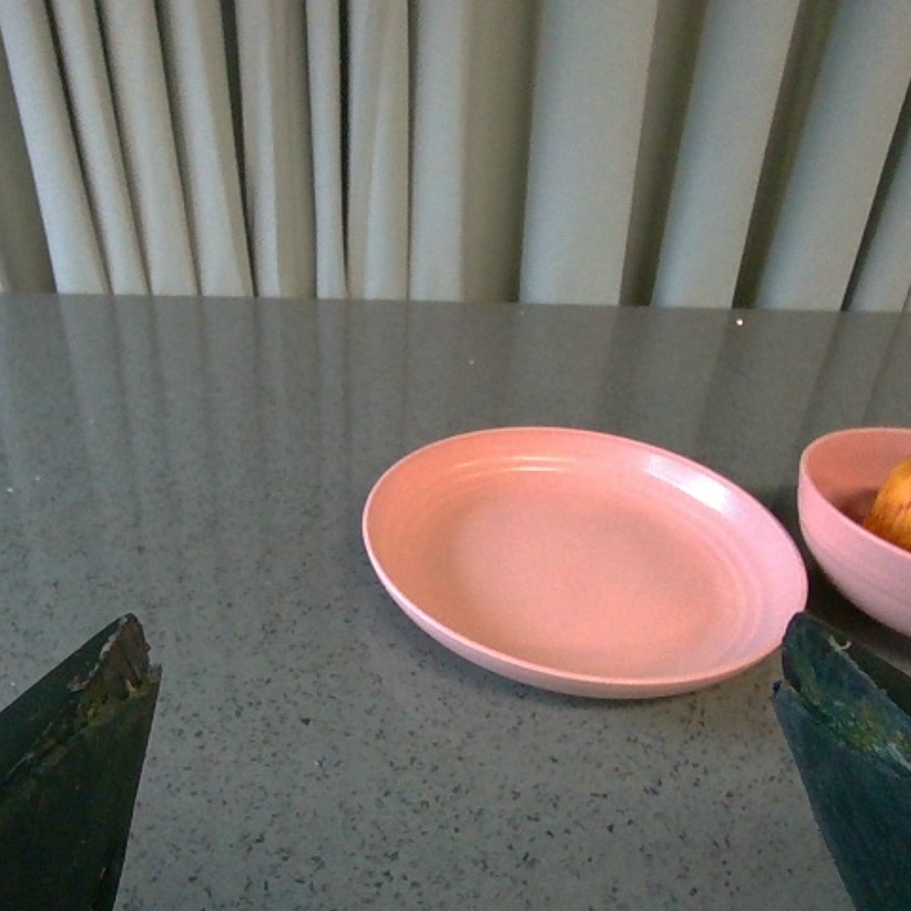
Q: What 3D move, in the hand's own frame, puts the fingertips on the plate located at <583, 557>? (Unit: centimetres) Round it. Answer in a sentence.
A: The hand-frame displacement from the fingertips to the plate located at <583, 557> is 9 centimetres to the right, 15 centimetres down and 22 centimetres forward.
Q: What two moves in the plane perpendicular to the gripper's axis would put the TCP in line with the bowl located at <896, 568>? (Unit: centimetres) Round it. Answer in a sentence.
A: The sideways and vertical offset from the gripper's axis to the bowl located at <896, 568> is 18 centimetres to the right and 10 centimetres down.
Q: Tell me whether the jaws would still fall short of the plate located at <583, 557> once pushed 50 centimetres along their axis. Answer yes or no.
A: no
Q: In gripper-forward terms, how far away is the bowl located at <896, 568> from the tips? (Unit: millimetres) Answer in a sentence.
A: Depth-wise, along the approach, the bowl located at <896, 568> lies in front of the fingers by 148 millimetres.
